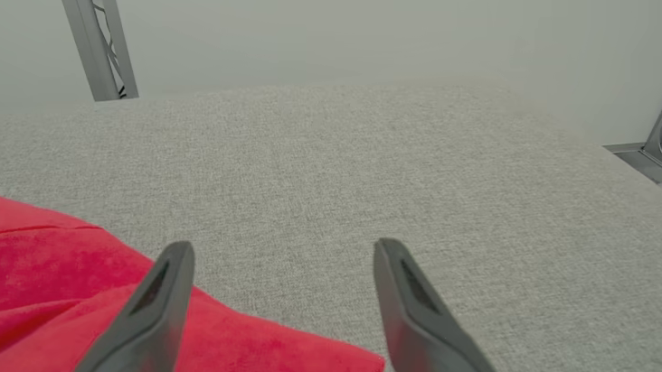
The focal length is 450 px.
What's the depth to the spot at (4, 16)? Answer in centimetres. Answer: 54.8 centimetres
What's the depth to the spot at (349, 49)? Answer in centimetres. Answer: 70.5 centimetres
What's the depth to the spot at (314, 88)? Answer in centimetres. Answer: 41.2 centimetres
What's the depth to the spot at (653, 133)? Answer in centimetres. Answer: 95.3 centimetres
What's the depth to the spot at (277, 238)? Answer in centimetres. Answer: 22.0 centimetres
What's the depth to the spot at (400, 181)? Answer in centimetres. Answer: 27.3 centimetres
